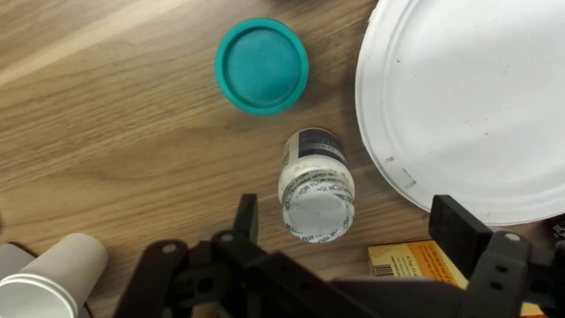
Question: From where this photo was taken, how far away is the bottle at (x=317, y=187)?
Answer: Estimated at 0.169 metres.

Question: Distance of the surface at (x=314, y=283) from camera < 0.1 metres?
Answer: Yes.

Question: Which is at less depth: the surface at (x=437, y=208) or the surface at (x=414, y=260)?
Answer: The surface at (x=437, y=208) is the nearer one.

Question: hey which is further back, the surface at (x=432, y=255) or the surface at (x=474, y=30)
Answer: The surface at (x=432, y=255) is the more distant one.

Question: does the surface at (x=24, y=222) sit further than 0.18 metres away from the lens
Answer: Yes.

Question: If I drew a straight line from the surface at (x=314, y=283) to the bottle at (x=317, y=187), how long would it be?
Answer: 0.086 metres or so.

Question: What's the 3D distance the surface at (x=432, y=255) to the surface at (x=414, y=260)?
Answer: About 0.015 metres.

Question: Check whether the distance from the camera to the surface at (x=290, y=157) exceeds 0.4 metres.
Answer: No.

